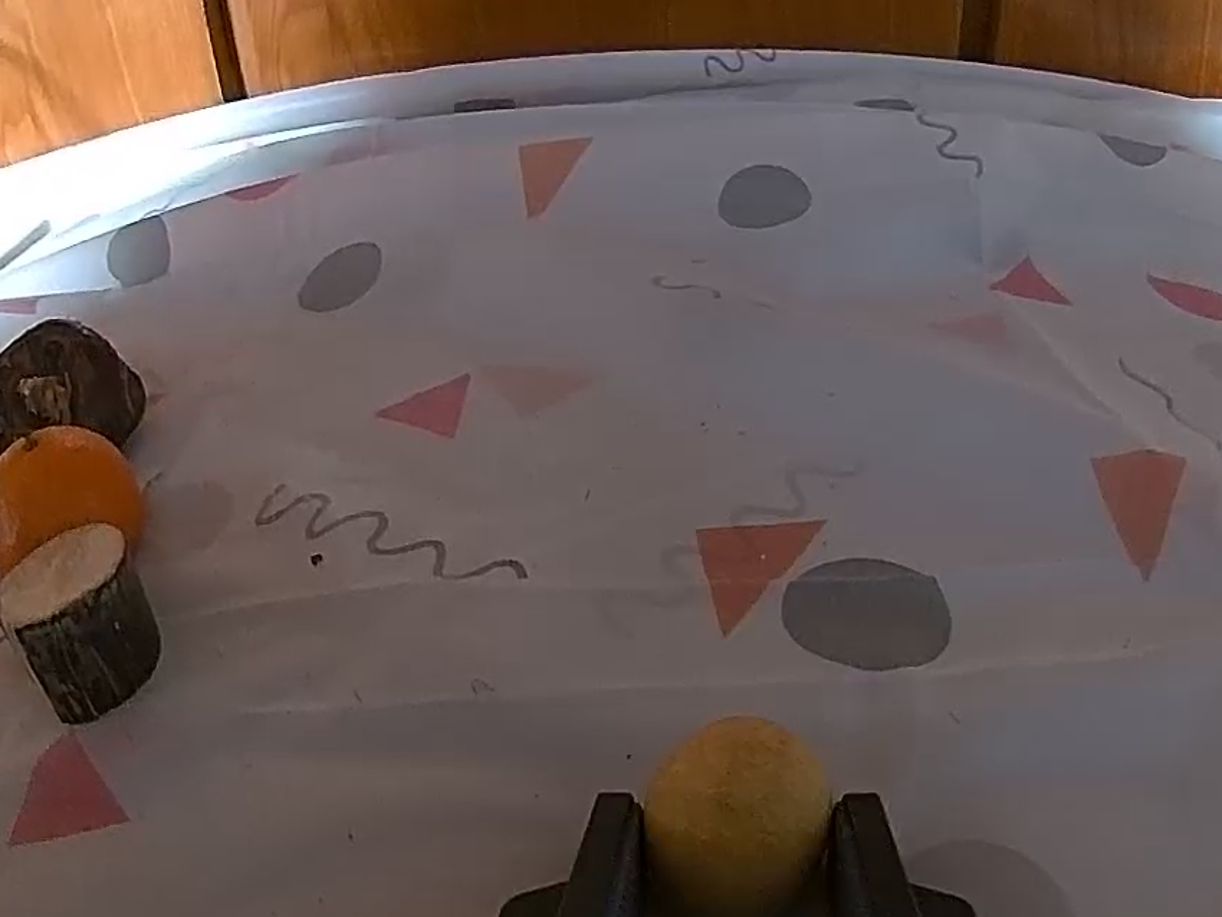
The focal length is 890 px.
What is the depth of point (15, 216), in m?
0.337
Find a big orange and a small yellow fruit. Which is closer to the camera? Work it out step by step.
Big orange: at (62, 480), depth ≈ 14.6 cm
Small yellow fruit: at (733, 811), depth ≈ 11.1 cm
Depths: 11.1 < 14.6
Closer to the camera: small yellow fruit
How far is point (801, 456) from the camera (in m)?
0.191
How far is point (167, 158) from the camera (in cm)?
34.6
